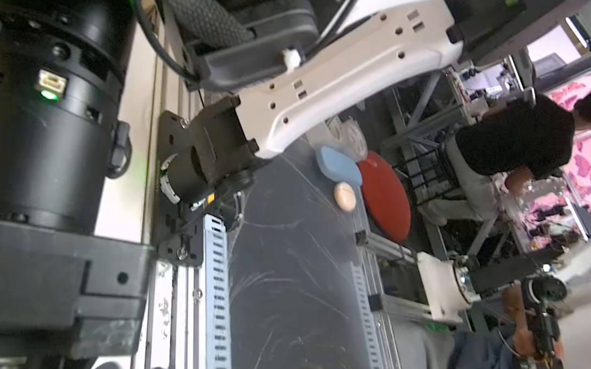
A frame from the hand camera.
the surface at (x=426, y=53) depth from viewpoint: 30.6 cm
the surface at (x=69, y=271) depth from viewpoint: 10.3 cm
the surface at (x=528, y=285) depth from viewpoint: 84.6 cm
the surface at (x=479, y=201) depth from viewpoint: 272.1 cm
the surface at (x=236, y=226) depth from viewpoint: 52.1 cm
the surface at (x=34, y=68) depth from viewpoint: 10.8 cm
